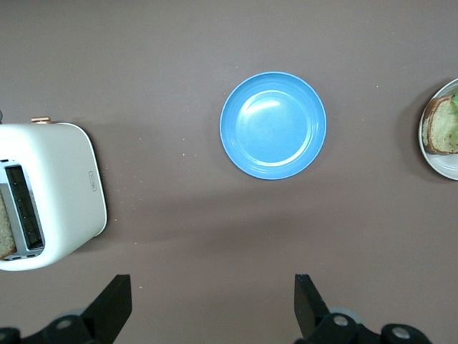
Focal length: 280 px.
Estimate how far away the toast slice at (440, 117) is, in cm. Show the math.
True size ~ 10.0 cm
Opposite edges: (440, 97), (440, 153)
Size in pixels = 153 - 97 = 56 px
Depth = focal length * true size / size in pixels = 280 * 10.0 / 56 = 50.0 cm
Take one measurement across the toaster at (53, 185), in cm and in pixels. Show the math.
True size ~ 22.9 cm
Opposite edges: (53, 122), (53, 262)
Size in pixels = 262 - 122 = 140 px
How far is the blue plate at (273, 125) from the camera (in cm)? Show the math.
True size ~ 19.9 cm
Opposite edges: (273, 72), (273, 179)
Size in pixels = 179 - 72 = 107 px
Depth = focal length * true size / size in pixels = 280 * 19.9 / 107 = 52.1 cm
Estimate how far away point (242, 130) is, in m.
0.53
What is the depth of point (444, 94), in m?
0.51
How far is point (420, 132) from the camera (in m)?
0.51
